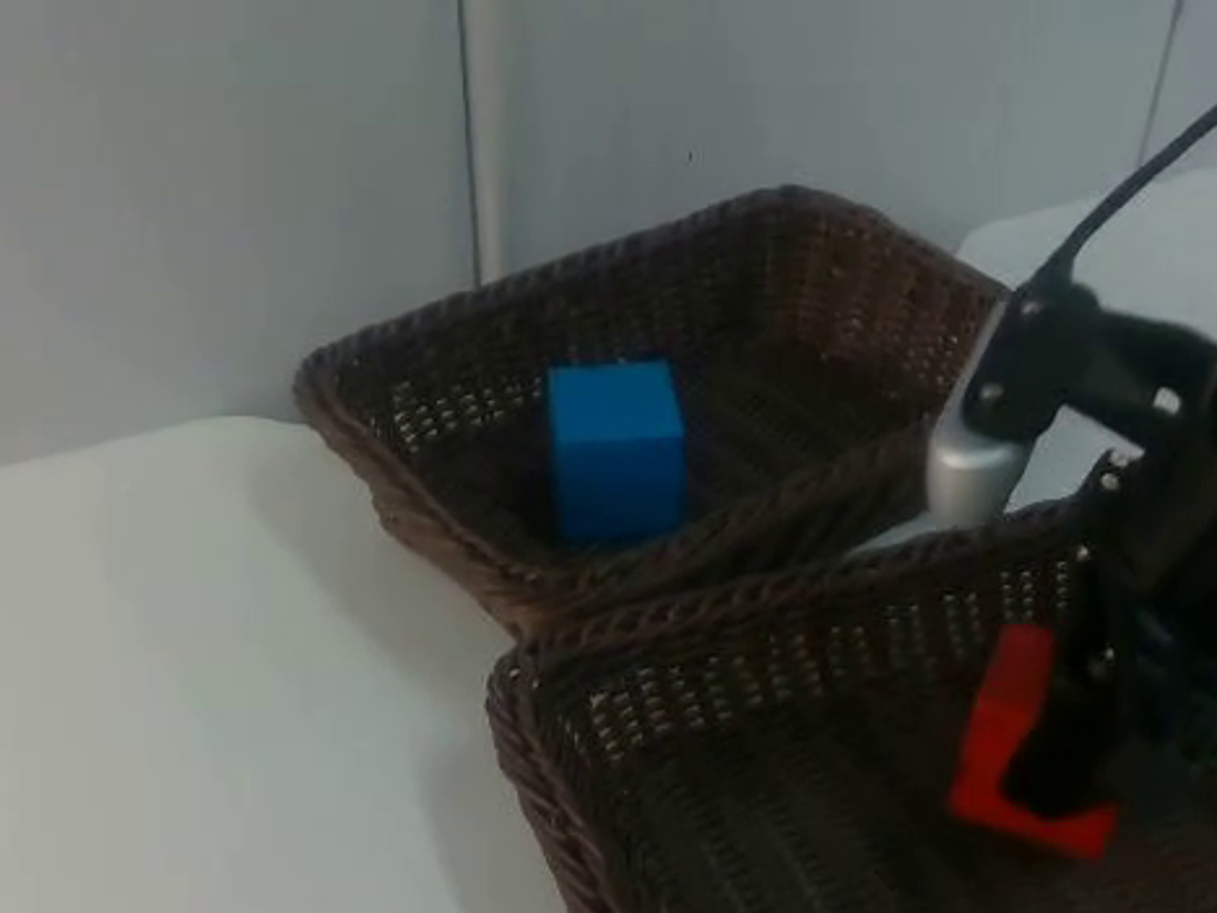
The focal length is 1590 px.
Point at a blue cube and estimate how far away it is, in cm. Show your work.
Position in the image: (617, 422)
Endpoints: (551, 457), (681, 450)
Span in the image = sqrt((681 - 551)^2 + (457 - 450)^2) = 130 px
Physical span ≈ 5.1 cm
Depth = focal length * physical span / span in the image = 1590 * 5.1 / 130 = 62.4 cm
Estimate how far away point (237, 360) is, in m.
0.727
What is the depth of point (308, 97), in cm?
66.5
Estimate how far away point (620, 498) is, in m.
0.633
